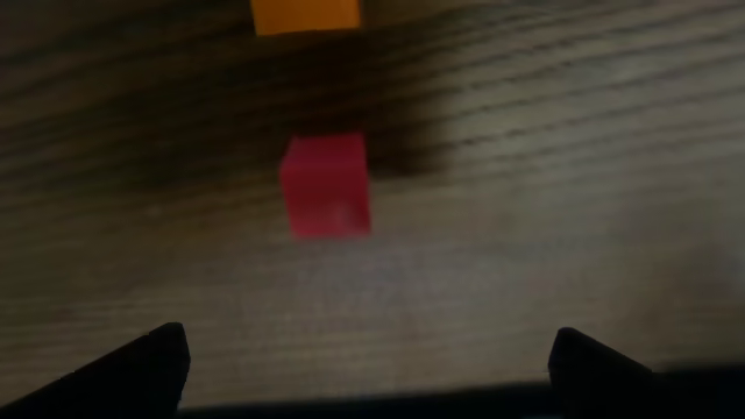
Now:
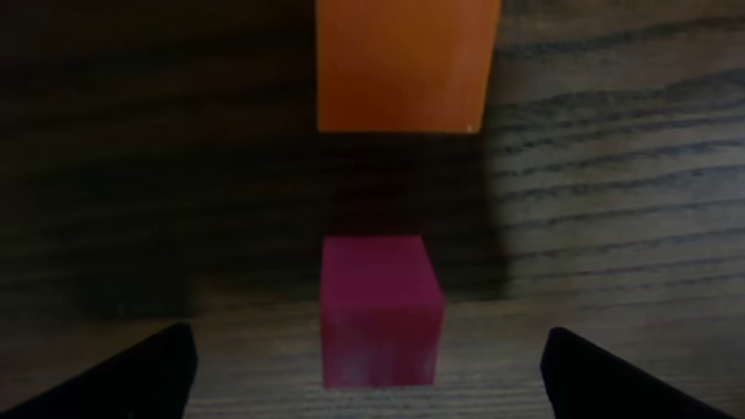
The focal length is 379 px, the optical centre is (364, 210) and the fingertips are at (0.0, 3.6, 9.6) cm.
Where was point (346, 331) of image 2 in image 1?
[301, 189]
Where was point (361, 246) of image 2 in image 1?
[318, 140]
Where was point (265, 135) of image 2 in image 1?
[242, 60]
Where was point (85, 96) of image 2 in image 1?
[116, 44]
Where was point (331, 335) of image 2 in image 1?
[291, 194]
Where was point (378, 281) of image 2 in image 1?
[324, 156]
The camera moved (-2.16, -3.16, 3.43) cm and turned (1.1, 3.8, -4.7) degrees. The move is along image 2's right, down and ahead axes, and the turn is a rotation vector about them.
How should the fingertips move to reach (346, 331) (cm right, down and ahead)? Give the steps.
Same point in image 1: (301, 189)
Lens distortion: small
With the camera's turn undone = (301, 189) rotated by (-1.1, -3.8, 4.7) degrees = (277, 190)
Shift in y = 190 − 331 = -141 px
Pixels from centre = 190 − 210 = -20 px
Depth = (focal length × move down − pixels from centre × move ahead) ÷ shift = (379 × (-3.16) − (-20) × 3.43) ÷ (-141) = (-1197.64 − (-68.6)) ÷ (-141) = -1129.04 ÷ (-141) = 8.0 cm
Right of the camera = (x − centre x) × depth ÷ focal length = (346 − 364) × 8.0 ÷ 379 = -0.4 cm
Down from the camera = (y − centre y) × depth ÷ focal length = (331 − 210) × 8.0 ÷ 379 = 2.6 cm
Offset = (right, down, depth) − fingertips = (-0.4, 2.6, 8.0) − (0.0, 3.6, 9.6) = (-0.4, -1.0, -1.6) cm
Would closing now pinch that exact spot? maybe
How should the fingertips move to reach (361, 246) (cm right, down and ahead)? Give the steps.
Same point in image 1: (318, 140)
Lens distortion: small
With the camera's turn undone = (318, 140) rotated by (-1.1, -3.8, 4.7) degrees = (298, 142)
Shift in y = 142 − 246 = -104 px
Pixels from centre = 142 − 210 = -68 px
Depth = (focal length × move down − pixels from centre × move ahead) ÷ shift = (379 × (-3.16) − (-68) × 3.43) ÷ (-104) = (-1197.64 − (-233.24)) ÷ (-104) = -964.4 ÷ (-104) = 9.3 cm
Right of the camera = (x − centre x) × depth ÷ focal length = (361 − 364) × 9.3 ÷ 379 = -0.1 cm
Down from the camera = (y − centre y) × depth ÷ focal length = (246 − 210) × 9.3 ÷ 379 = 0.9 cm
Offset = (right, down, depth) − fingertips = (-0.1, 0.9, 9.3) − (0.0, 3.6, 9.6) = (-0.1, -2.7, -0.3) cm
Would closing now pinch that exact spot? no
